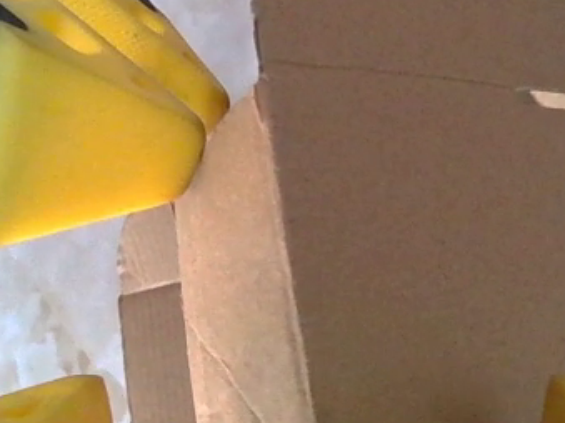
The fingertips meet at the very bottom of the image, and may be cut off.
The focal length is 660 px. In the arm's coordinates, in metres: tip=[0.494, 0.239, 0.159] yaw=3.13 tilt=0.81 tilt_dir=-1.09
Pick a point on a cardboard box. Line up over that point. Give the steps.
Cardboard box: at (414, 238)
Where the gripper would land: (328, 409)
Gap right in the picture ≈ 0.010 m
Gap up in the picture ≈ 0.025 m
Picture right, in the arm's axes = (cos(yaw), sin(yaw)) = (cos(3.13), sin(3.13)) = (-1.000, 0.012)
Picture up, in the arm's axes = (-sin(yaw), cos(yaw)) = (-0.012, -1.000)
Move = gap right · picture right + gap up · picture up = 0.010 · (-1.000, 0.012) + 0.025 · (-0.012, -1.000) = (-0.010, -0.025) m
New position = tip + move = (0.494, 0.239) + (-0.010, -0.025) = (0.484, 0.214) m
Length of the move = √((-0.010)² + (-0.025)²) = 0.027 m
Lined up to begin with (within 0.02 m)? 0.027 ≥ 0.02, so no
